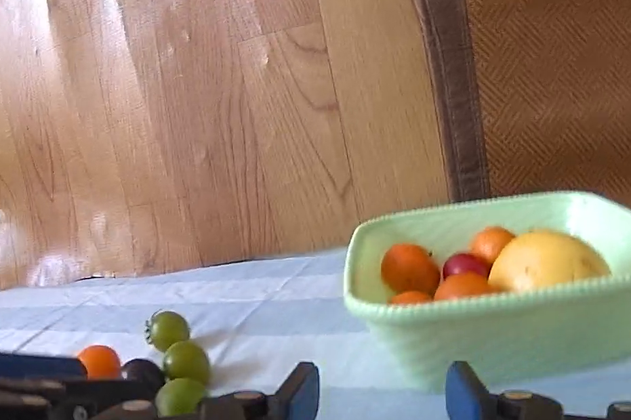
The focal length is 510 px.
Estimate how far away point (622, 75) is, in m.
0.389
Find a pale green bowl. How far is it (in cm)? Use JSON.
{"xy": [499, 341], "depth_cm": 21.3}
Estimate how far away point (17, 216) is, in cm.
55.6
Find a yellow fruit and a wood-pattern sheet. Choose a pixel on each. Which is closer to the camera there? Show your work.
Yellow fruit: pixel (547, 260), depth ≈ 21.9 cm
Wood-pattern sheet: pixel (154, 56), depth ≈ 45.9 cm
Depths: 21.9 < 45.9
Closer: yellow fruit
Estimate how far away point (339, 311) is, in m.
0.345
